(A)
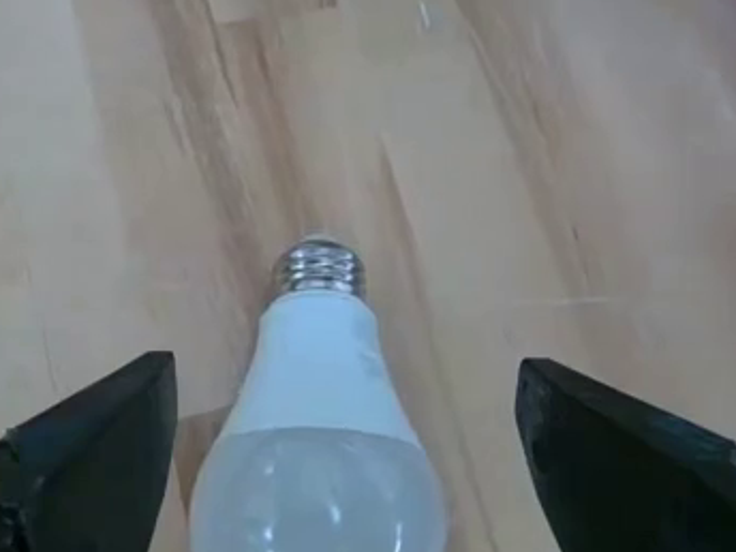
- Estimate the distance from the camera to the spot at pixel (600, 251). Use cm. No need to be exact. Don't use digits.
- Twenty-four centimetres
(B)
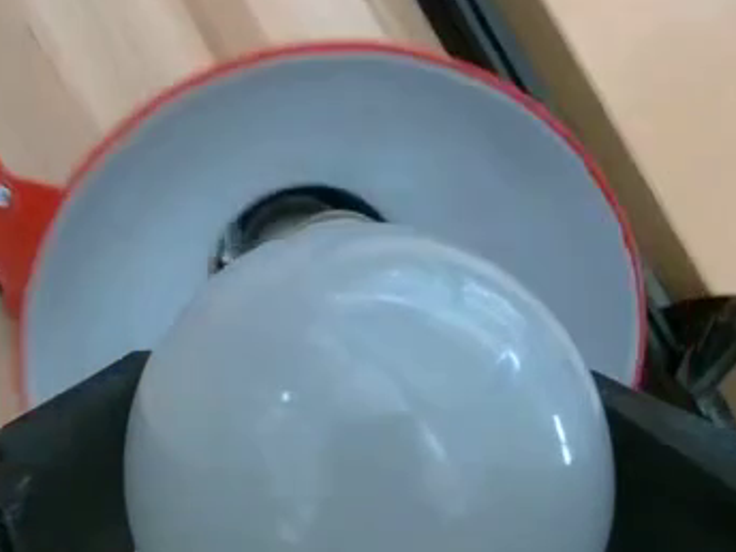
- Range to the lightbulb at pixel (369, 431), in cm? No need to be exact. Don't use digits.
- Seven centimetres
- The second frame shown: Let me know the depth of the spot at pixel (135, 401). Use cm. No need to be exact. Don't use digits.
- Eight centimetres
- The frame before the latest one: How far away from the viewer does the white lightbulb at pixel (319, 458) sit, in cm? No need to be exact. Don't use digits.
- Fifteen centimetres
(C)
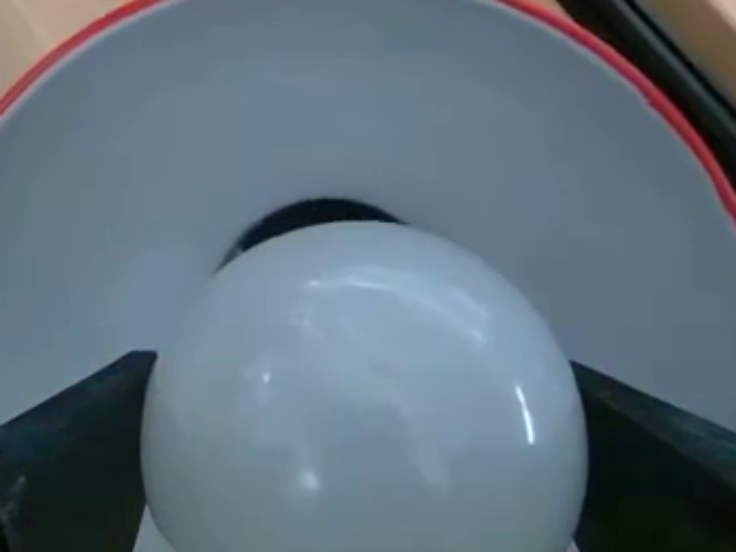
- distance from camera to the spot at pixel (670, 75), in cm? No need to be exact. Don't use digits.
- Thirty-three centimetres
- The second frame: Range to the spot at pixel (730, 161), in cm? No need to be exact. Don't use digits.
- Forty-six centimetres
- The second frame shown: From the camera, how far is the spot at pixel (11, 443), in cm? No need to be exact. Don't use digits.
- Seven centimetres
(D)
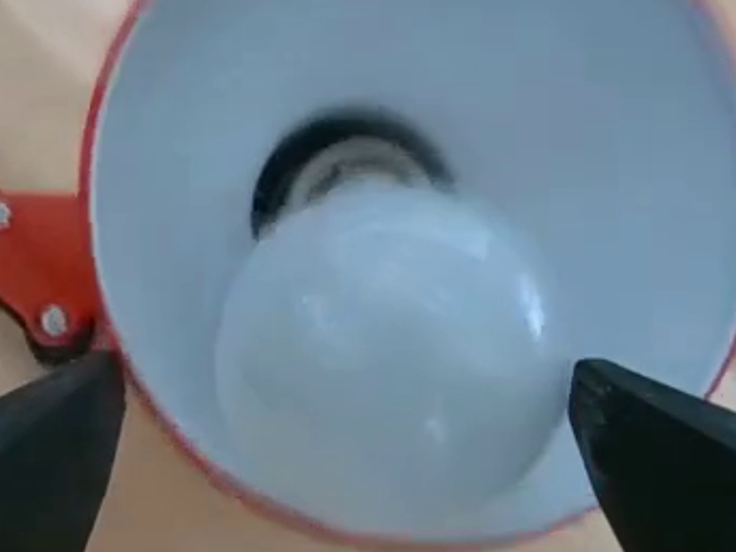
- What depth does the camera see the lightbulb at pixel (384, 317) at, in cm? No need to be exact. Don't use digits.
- Eleven centimetres
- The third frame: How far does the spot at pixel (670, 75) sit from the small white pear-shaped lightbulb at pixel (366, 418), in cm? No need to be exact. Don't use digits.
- Thirty centimetres
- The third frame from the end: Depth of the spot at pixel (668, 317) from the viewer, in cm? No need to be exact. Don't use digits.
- Forty centimetres
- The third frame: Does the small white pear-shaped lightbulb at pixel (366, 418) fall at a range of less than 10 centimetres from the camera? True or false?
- True
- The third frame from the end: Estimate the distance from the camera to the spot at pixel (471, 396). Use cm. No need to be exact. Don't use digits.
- Eight centimetres
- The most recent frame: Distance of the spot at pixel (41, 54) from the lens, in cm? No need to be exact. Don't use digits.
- Twenty-four centimetres
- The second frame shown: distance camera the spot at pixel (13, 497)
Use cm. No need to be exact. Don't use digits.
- Six centimetres
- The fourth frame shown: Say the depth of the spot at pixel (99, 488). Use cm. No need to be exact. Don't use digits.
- Nine centimetres
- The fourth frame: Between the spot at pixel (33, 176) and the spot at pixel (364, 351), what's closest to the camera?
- The spot at pixel (364, 351)
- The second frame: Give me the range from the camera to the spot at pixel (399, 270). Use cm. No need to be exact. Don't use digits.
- Eight centimetres
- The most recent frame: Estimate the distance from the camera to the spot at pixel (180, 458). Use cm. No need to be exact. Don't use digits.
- Nineteen centimetres
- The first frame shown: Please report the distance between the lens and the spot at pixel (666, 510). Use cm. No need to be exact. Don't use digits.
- Eight centimetres
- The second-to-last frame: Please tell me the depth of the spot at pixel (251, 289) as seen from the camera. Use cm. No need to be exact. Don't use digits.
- Nine centimetres
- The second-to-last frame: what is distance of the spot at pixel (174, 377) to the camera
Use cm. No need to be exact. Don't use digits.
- Eight centimetres
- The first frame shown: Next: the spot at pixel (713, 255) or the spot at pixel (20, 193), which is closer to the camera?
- The spot at pixel (20, 193)
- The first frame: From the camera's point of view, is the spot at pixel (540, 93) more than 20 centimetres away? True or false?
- True
